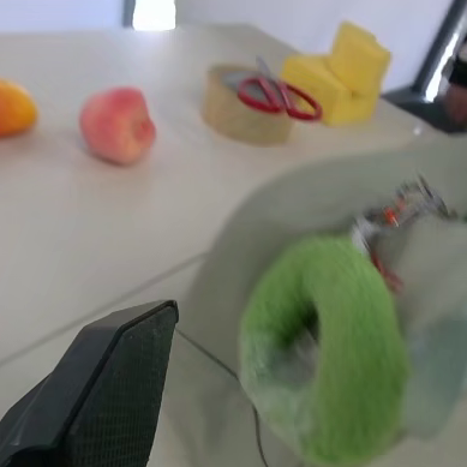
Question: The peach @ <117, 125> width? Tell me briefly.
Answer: Best guess: 2.1 inches.

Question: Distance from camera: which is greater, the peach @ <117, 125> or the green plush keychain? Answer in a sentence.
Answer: The peach, it's more distant.

